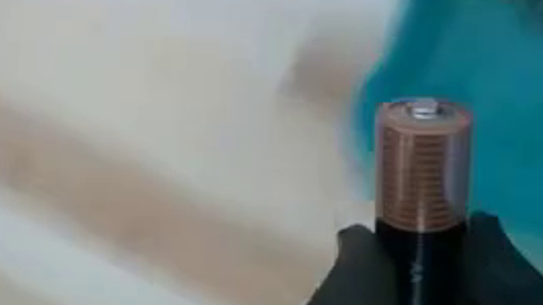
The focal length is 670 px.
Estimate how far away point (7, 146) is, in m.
0.281
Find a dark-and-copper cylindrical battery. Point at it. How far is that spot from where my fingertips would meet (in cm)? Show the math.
Where the fingertips would meet: at (390, 262), depth ≈ 10.9 cm
Dark-and-copper cylindrical battery: at (425, 125), depth ≈ 8.8 cm
Forward = object depth − fingertip depth = 8.8 − 10.9 = -2.1 cm
Right of the fingertips ≈ 0.3 cm
Down from the fingertips ≈ -2.2 cm
Distance = √(forward² + right² + down²) = √((-2.1)² + 0.3² + (-2.2)²) = 3.1 cm
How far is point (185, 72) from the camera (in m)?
0.270
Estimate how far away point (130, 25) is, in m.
0.272
